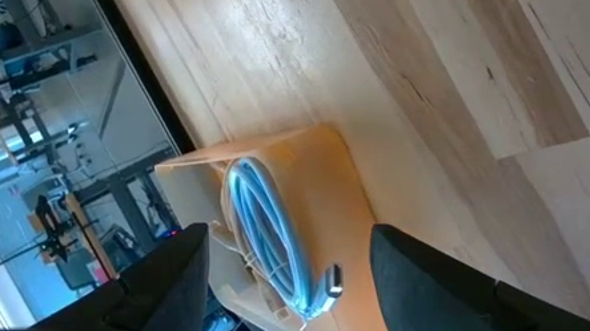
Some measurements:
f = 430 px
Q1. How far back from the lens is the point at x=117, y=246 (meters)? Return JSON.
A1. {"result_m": 3.028}

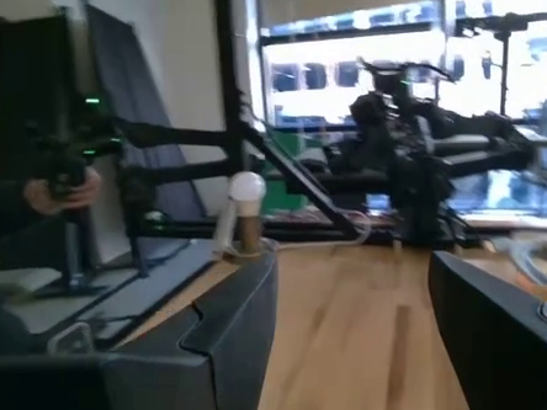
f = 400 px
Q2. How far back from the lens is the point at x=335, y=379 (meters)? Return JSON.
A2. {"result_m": 0.389}

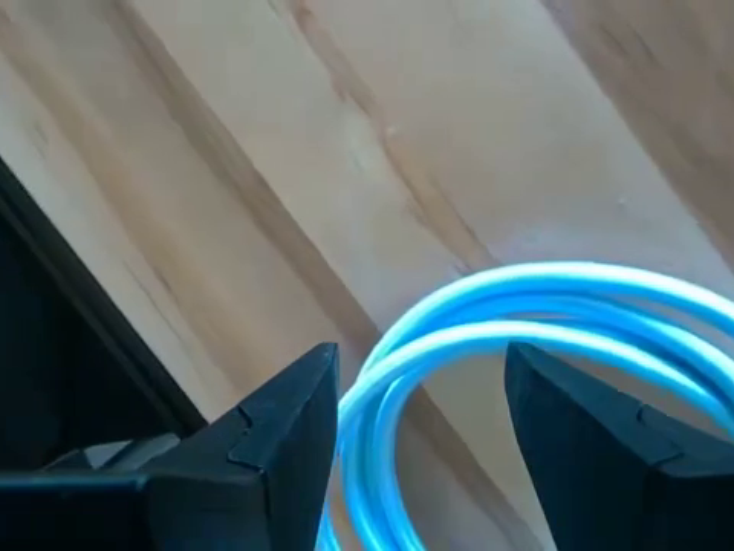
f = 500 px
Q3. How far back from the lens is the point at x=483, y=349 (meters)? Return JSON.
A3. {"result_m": 0.142}

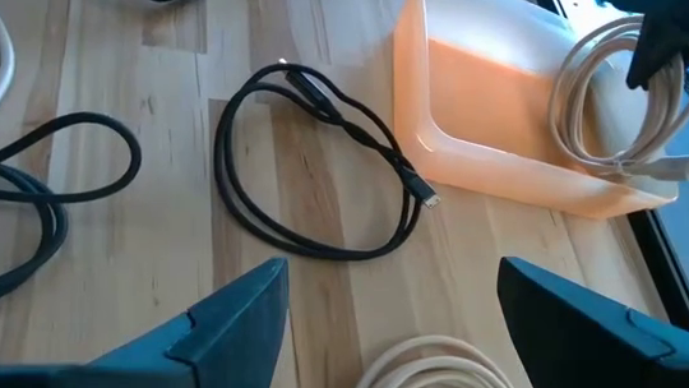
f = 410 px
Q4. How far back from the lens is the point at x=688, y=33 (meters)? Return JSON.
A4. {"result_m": 0.280}

